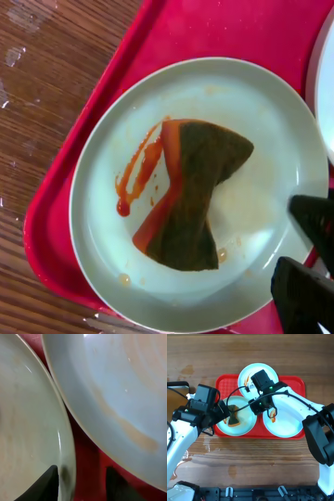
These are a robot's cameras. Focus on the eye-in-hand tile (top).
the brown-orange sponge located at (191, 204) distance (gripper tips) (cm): 9.4
